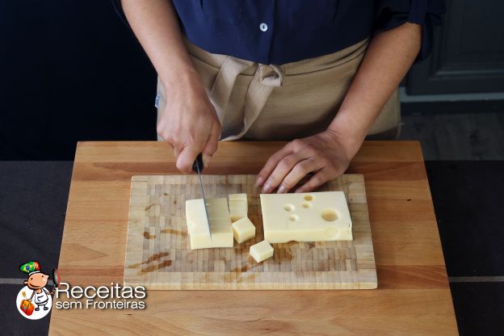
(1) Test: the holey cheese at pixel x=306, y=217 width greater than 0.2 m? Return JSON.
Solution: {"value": false}
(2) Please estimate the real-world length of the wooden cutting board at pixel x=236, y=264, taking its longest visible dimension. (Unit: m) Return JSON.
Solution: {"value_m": 0.36}
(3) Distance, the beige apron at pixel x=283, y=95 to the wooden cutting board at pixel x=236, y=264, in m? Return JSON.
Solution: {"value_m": 0.34}
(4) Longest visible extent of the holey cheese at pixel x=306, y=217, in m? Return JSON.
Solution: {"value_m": 0.13}
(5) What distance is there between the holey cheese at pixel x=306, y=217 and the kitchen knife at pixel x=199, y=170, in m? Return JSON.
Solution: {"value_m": 0.19}
